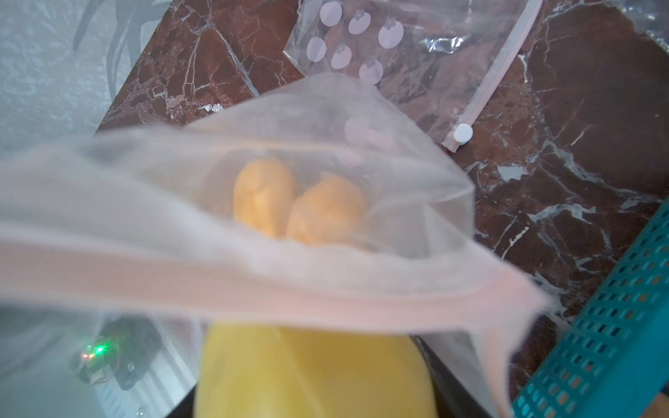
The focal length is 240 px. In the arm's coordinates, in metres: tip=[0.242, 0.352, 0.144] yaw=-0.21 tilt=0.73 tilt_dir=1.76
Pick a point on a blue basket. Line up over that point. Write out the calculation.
Blue basket: pixel (602, 375)
Spot straight below the gripper: (374, 298)
Offset right in the image ~ 0.119 m
Offset up in the image ~ -0.019 m
Image right, in the arm's axes = (cos(yaw), sin(yaw)) = (cos(-0.21), sin(-0.21)) = (0.978, -0.208)
Image up, in the arm's axes = (-sin(yaw), cos(yaw)) = (0.208, 0.978)
Move = offset right * image right + offset up * image up = 0.119 * (0.978, -0.208) + (-0.019) * (0.208, 0.978) = (0.112, -0.043) m
Target = tip + move = (0.242, 0.352) + (0.112, -0.043) = (0.354, 0.309) m
Distance to move = sqrt(0.112**2 + (-0.043)**2) = 0.120 m
Lined up before the move (within 0.02 m)? 0.120 >= 0.02, so no
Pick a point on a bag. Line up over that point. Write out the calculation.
Bag: pixel (435, 49)
Spot straight below the gripper: (374, 298)
Offset right in the image ~ 0.068 m
Offset up in the image ~ 0.218 m
Image right, in the arm's axes = (cos(yaw), sin(yaw)) = (cos(-0.21), sin(-0.21)) = (0.978, -0.208)
Image up, in the arm's axes = (-sin(yaw), cos(yaw)) = (0.208, 0.978)
Move = offset right * image right + offset up * image up = 0.068 * (0.978, -0.208) + 0.218 * (0.208, 0.978) = (0.112, 0.199) m
Target = tip + move = (0.242, 0.352) + (0.112, 0.199) = (0.354, 0.551) m
Distance to move = sqrt(0.112**2 + 0.199**2) = 0.228 m
Lined up before the move (within 0.02 m)? 0.228 >= 0.02, so no
